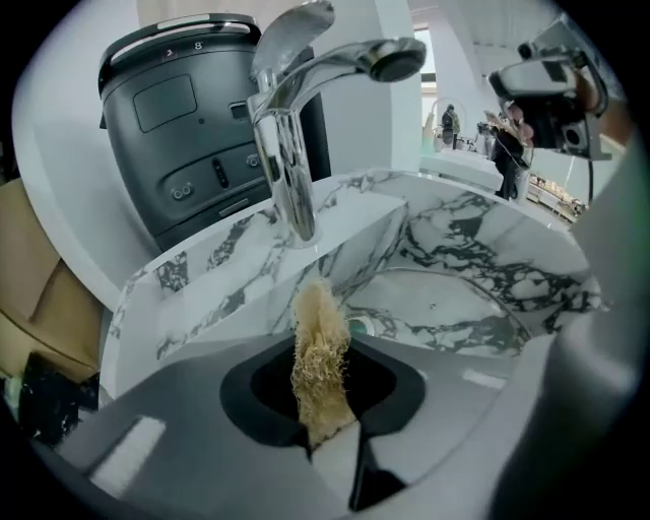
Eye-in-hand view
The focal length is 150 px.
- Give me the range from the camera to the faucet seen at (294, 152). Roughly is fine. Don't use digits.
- One hundred thirteen millimetres
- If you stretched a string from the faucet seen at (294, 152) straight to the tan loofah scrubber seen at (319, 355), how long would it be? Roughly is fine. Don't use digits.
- One hundred forty-eight millimetres
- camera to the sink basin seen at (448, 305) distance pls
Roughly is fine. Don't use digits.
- Two hundred six millimetres
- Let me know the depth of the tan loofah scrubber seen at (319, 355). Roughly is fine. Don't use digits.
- Seventy-four millimetres
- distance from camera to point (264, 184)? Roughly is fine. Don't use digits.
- Four hundred fifty-three millimetres
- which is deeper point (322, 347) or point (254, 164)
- Point (254, 164)
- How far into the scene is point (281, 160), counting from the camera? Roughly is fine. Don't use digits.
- One hundred twelve millimetres
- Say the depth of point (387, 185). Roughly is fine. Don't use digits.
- Two hundred fifty-seven millimetres
